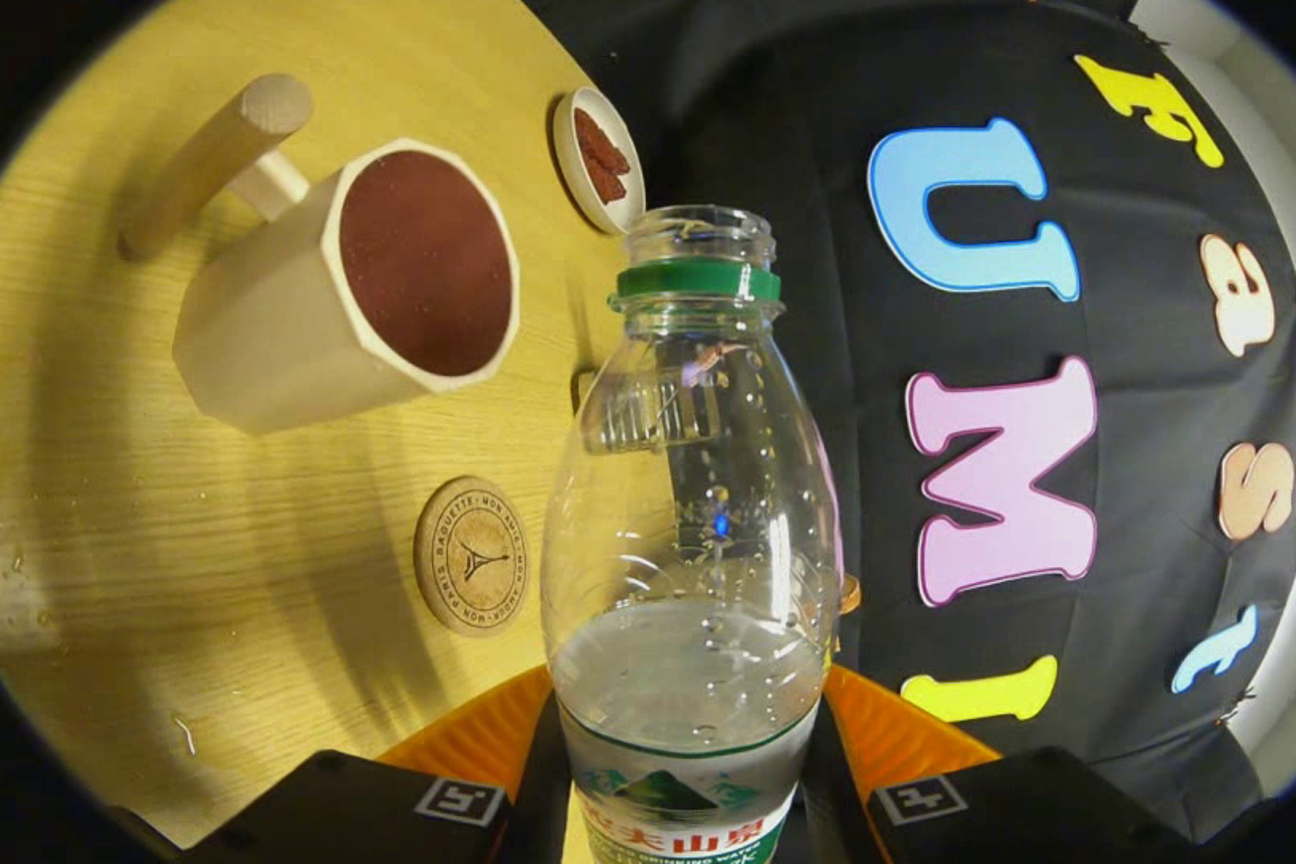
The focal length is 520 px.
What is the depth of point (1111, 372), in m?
0.544
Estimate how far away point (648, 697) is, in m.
0.088
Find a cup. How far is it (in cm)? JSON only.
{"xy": [345, 290], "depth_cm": 8.5}
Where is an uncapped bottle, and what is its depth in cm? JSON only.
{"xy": [691, 553], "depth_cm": 8.8}
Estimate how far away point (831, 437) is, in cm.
63.5
